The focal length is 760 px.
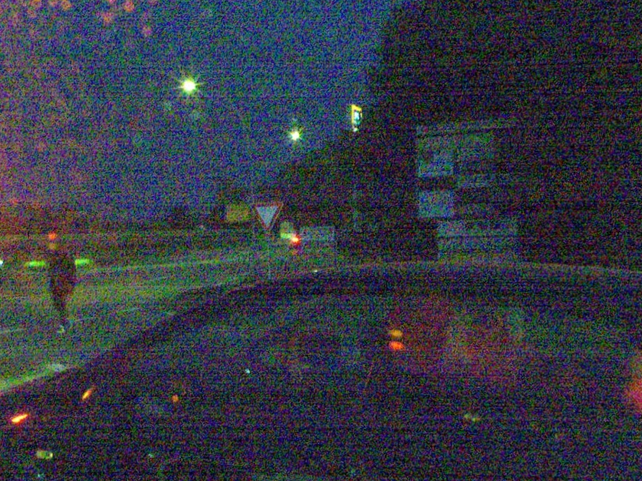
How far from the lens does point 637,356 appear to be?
96.3 inches

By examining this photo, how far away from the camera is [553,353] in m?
2.33

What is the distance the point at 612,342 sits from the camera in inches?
92.4

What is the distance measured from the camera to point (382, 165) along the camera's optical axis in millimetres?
27720

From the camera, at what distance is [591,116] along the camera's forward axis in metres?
23.6

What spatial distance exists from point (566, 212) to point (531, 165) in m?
1.88

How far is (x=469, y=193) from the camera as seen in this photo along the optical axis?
2754 centimetres

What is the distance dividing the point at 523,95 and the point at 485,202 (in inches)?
136

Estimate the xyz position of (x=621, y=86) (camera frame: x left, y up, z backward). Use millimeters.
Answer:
(-8585, 4287, -23996)

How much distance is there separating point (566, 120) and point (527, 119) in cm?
309

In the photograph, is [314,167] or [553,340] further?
[314,167]

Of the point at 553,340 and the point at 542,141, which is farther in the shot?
the point at 542,141

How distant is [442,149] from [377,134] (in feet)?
7.53

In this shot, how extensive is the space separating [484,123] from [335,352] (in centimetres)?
2374

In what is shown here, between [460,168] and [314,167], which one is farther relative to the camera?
[314,167]

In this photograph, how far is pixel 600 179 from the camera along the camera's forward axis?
20.1 metres

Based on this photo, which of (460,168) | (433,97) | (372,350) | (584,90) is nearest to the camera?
(372,350)

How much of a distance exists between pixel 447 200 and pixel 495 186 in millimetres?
1522

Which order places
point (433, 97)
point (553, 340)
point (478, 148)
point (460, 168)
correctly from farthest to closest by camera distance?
point (460, 168) > point (433, 97) > point (478, 148) > point (553, 340)

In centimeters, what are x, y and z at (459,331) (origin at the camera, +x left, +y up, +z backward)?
(-41, -26, -239)

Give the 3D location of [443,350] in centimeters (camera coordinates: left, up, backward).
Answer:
(-38, -33, -251)

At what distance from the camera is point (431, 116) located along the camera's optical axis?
2547 cm

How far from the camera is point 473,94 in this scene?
25711 mm
